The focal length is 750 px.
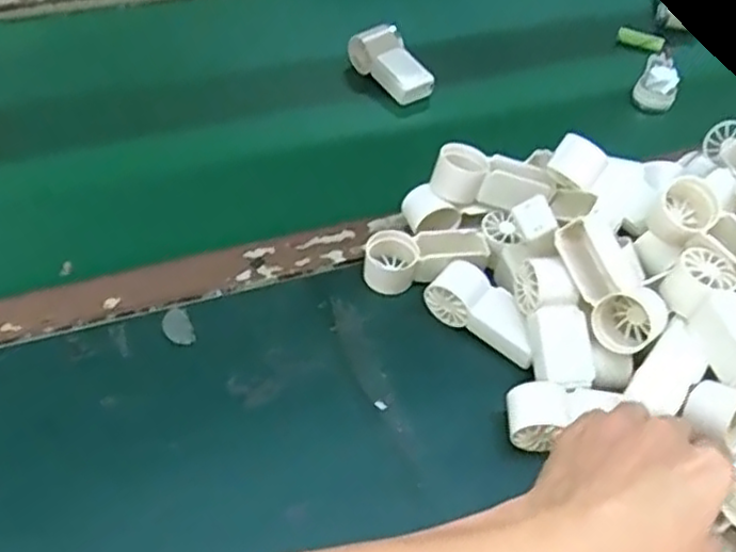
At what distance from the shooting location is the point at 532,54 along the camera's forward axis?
79.8 centimetres

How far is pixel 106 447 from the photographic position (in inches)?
19.41

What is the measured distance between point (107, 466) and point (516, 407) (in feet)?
0.886

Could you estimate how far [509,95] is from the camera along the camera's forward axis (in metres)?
0.765

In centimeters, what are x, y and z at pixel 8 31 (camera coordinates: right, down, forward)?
(-39.4, -26.8, 81.9)

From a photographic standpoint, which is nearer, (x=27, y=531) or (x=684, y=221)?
(x=27, y=531)

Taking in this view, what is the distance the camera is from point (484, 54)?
2.605 feet

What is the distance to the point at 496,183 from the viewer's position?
58.5 cm

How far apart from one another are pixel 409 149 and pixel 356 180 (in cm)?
6.0

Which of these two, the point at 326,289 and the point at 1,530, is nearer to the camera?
the point at 1,530

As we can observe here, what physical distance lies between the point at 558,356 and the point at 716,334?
101 millimetres

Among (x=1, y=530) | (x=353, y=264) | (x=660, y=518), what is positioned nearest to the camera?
(x=660, y=518)

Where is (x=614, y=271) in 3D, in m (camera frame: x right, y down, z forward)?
(0.162, -0.003, 0.492)

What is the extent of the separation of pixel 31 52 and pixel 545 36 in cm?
55.4

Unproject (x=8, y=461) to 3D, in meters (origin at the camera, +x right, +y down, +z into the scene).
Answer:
(-0.233, 0.121, 0.486)

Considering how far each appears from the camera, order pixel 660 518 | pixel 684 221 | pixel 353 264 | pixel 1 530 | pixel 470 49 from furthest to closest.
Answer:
pixel 470 49 → pixel 353 264 → pixel 684 221 → pixel 1 530 → pixel 660 518

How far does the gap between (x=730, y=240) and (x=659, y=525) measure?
0.280m

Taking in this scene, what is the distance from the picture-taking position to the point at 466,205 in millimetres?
597

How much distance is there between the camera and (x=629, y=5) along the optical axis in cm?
88.6

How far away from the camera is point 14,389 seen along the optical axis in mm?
514

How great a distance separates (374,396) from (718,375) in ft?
0.734

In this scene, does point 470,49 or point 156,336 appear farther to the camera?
point 470,49

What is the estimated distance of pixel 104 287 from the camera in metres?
0.567
